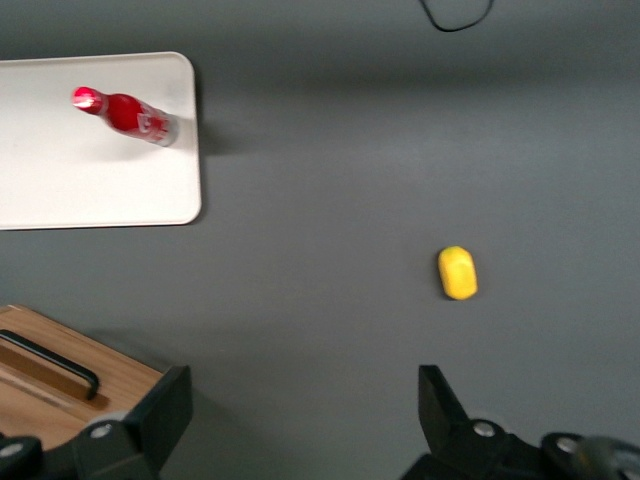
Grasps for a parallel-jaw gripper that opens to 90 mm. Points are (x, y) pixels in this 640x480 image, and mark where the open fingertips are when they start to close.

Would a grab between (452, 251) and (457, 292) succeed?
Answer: No

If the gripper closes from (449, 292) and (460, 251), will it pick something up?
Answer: No

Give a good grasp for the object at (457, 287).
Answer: [[433, 276], [475, 267]]

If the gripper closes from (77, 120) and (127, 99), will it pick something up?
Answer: Yes

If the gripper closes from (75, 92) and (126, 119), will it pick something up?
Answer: Yes

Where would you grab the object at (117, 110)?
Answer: [[103, 133], [116, 84]]

